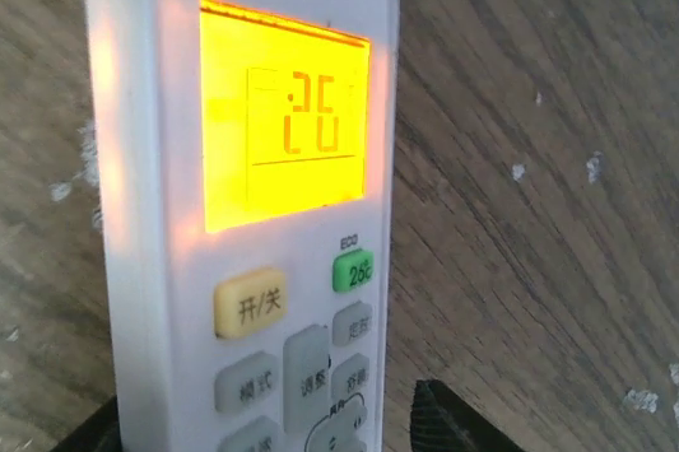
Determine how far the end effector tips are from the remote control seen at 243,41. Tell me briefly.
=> The remote control seen at 243,41 sits 0.068 m from the gripper's fingertips.
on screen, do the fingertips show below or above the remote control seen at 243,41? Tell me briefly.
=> In the 2D image, the fingertips are below the remote control seen at 243,41.
